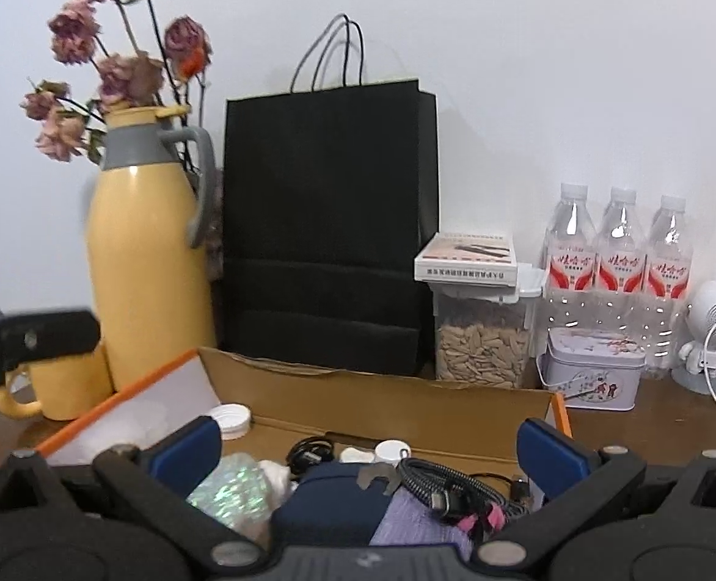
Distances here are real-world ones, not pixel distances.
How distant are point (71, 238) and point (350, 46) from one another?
67.6cm

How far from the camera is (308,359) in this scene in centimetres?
53.8

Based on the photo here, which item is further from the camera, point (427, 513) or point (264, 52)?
point (264, 52)

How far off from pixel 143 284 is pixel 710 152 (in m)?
0.67

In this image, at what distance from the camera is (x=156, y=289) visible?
432 millimetres

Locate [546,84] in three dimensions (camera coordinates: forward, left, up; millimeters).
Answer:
(474, -224, 251)

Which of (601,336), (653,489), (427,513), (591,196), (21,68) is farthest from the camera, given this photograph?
(21,68)

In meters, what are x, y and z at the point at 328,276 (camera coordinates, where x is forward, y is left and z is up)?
(0.508, 0.033, 0.015)

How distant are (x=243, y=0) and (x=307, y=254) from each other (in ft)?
1.36

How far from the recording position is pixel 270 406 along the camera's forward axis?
40.3cm

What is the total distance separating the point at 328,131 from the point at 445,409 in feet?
1.02

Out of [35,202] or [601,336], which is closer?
[601,336]

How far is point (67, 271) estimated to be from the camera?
2.748 ft

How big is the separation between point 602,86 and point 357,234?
1.147 feet

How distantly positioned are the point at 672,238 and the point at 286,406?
0.46 m

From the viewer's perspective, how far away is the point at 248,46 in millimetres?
583

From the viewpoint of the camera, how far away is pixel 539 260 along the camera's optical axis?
1.749 feet

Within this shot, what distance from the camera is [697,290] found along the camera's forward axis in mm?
443

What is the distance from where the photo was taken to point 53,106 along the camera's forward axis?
53.2 centimetres

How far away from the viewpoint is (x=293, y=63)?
0.57 m

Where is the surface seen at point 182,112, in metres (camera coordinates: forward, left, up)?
(0.414, 0.178, 0.182)

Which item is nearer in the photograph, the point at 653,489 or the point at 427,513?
the point at 653,489

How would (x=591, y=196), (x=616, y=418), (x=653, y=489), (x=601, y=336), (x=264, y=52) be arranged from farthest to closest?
(x=264, y=52) → (x=591, y=196) → (x=601, y=336) → (x=616, y=418) → (x=653, y=489)
